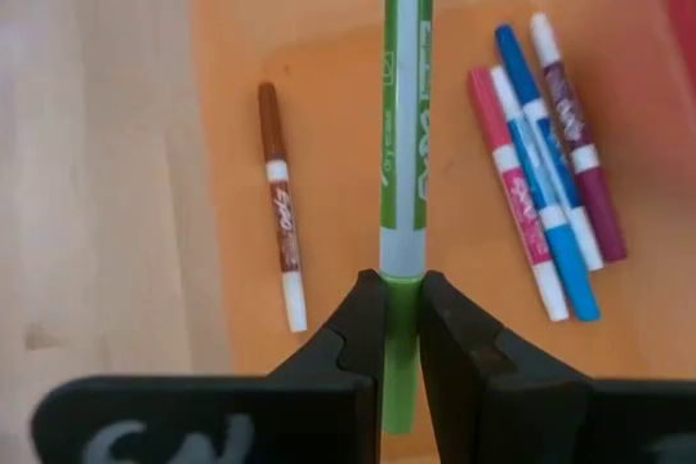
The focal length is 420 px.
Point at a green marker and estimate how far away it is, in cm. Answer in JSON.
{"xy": [411, 224], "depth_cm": 9.8}
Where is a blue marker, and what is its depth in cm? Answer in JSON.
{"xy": [569, 259], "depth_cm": 19.6}
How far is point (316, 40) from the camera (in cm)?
24.3
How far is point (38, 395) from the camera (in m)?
0.227
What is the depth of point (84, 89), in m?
0.257
